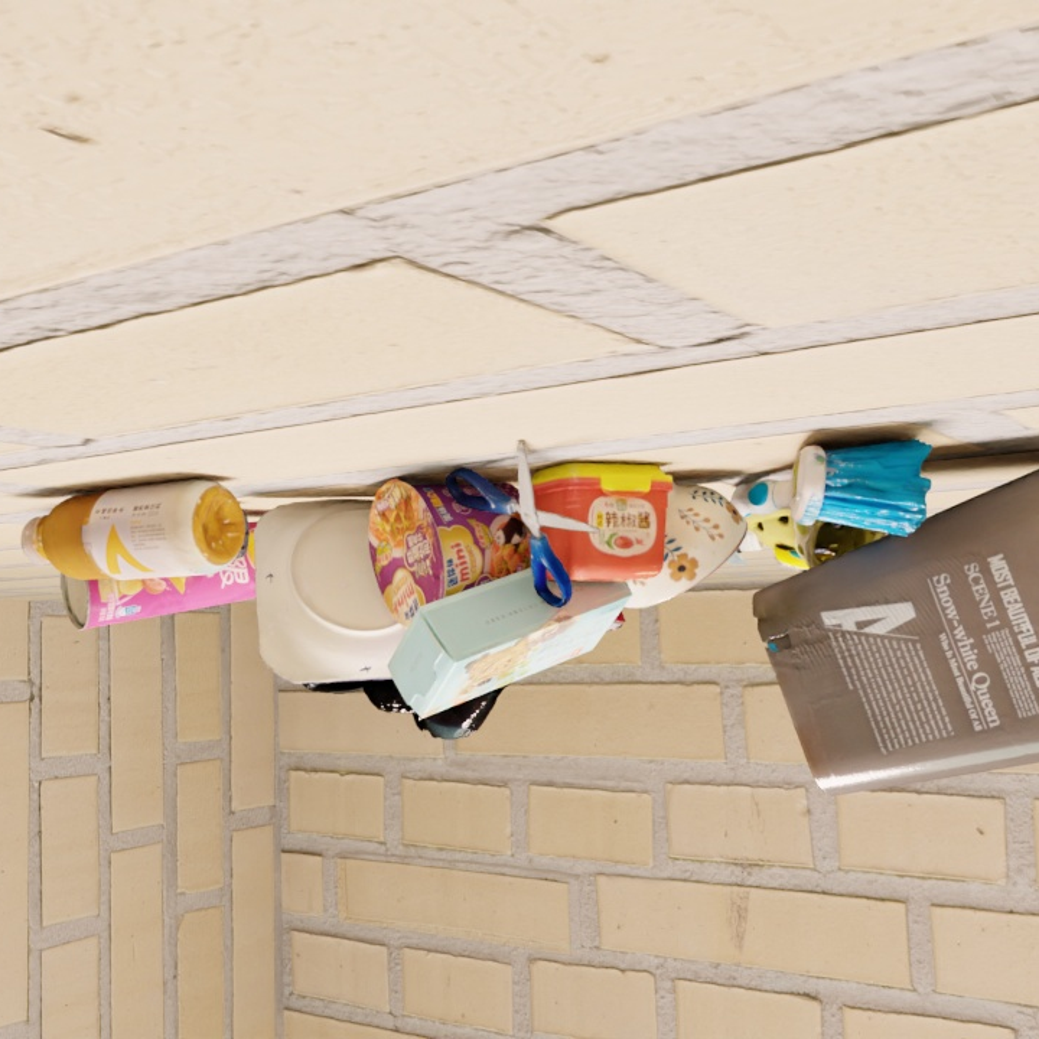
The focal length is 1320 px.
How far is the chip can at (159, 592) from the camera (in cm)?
114.7
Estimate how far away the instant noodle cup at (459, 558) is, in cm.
98.0
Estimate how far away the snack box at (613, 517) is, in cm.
92.9
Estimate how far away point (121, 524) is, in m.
0.937
